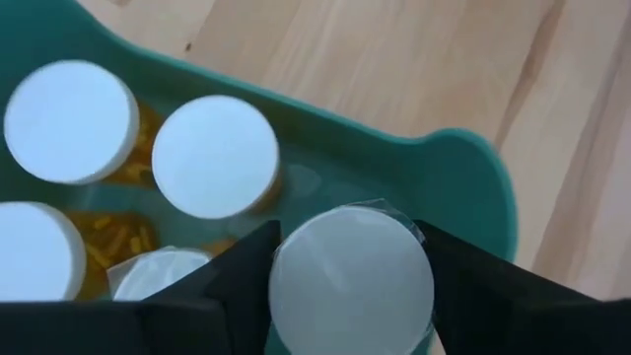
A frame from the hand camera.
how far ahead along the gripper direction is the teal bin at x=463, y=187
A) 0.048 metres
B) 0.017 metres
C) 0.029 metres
B
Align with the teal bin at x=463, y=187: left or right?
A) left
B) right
B
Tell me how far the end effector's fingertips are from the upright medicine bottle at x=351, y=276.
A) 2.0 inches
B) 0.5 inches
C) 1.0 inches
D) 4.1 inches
C
